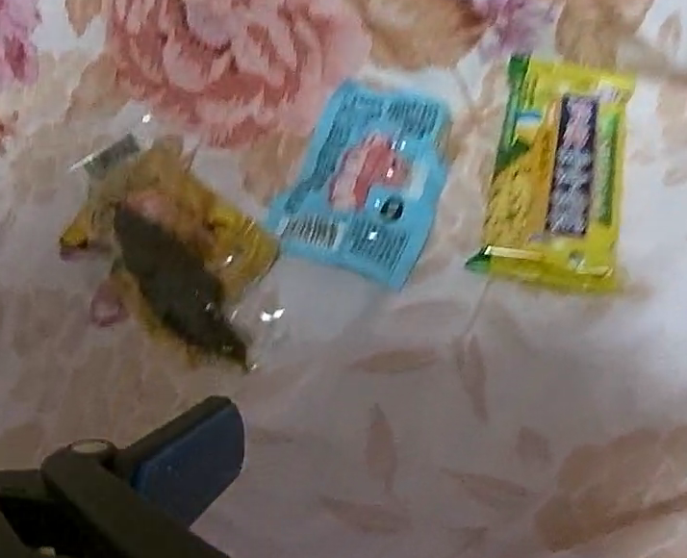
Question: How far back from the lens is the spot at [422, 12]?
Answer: 29.7 centimetres

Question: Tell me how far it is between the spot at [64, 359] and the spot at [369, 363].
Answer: 12.3 centimetres

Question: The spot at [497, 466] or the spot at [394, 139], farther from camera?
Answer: the spot at [394, 139]

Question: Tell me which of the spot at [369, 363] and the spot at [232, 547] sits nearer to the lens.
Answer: the spot at [232, 547]

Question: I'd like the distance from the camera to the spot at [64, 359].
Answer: 27.0 centimetres

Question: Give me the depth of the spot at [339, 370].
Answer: 24.9 centimetres

